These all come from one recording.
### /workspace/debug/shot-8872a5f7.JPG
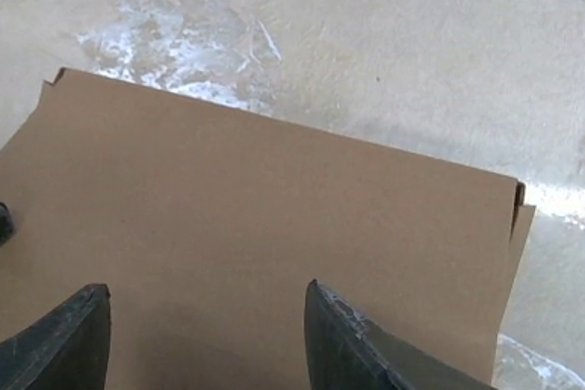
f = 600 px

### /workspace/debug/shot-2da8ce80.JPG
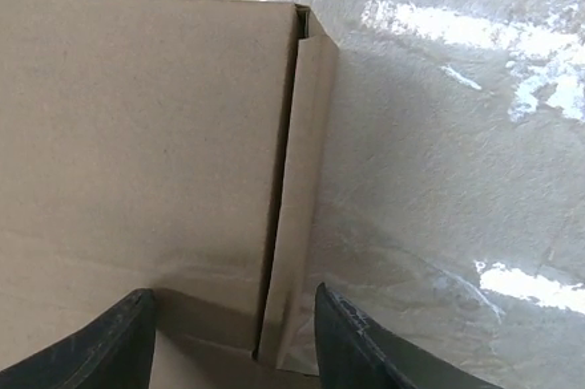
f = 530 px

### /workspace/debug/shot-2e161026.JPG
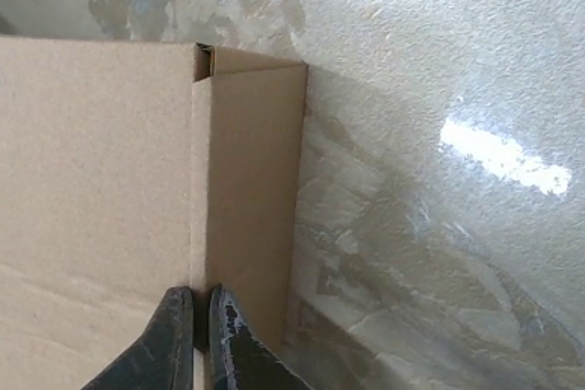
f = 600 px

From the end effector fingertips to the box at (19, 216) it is 64 millimetres.
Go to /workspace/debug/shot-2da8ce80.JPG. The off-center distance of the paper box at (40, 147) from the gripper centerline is 53 millimetres left.
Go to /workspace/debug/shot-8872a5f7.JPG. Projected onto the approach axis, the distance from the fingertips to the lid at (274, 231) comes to 34 millimetres.
